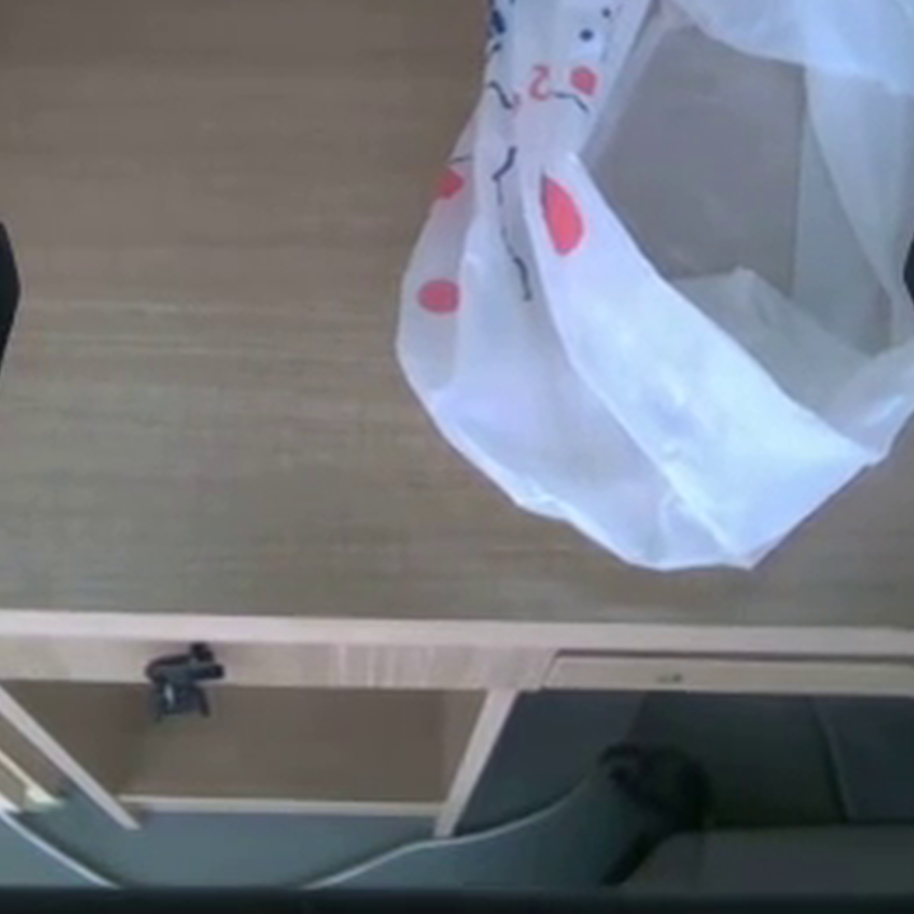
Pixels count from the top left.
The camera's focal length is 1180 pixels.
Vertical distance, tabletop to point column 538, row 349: 5.0 cm.
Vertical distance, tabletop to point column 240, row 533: 0.0 cm.
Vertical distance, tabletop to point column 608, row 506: 3.5 cm.
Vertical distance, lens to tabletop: 40.1 cm.
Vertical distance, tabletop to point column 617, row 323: 8.5 cm.
